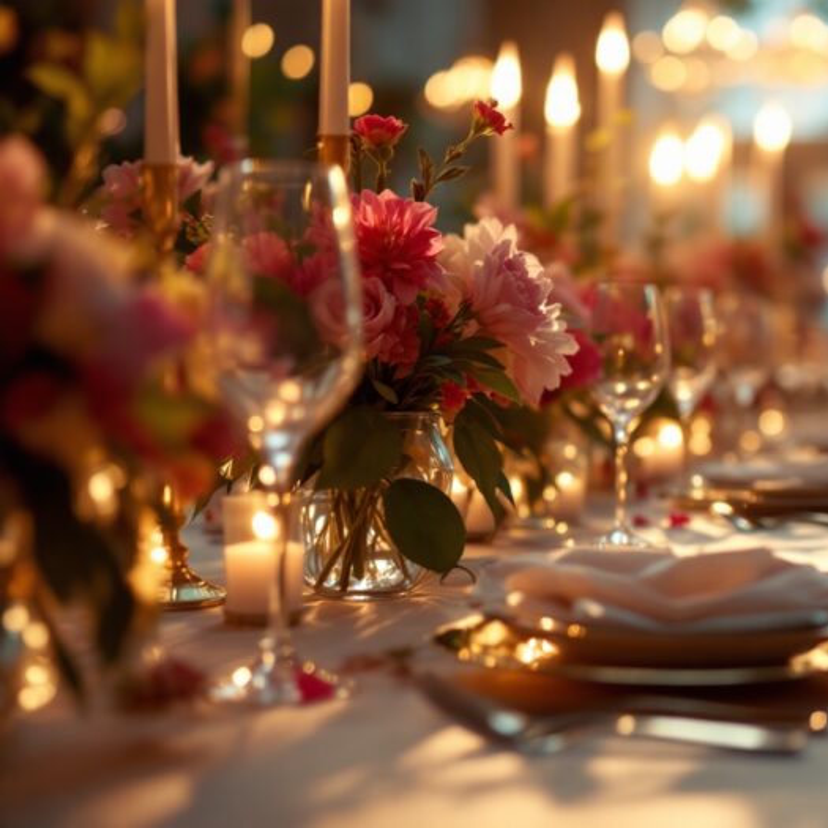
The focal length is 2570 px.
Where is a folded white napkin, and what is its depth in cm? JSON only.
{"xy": [672, 592], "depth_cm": 145.5}
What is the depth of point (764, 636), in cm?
136.9
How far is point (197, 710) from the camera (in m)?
1.317
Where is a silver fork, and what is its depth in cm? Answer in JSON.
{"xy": [600, 724], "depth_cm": 130.3}
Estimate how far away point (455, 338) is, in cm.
166.5
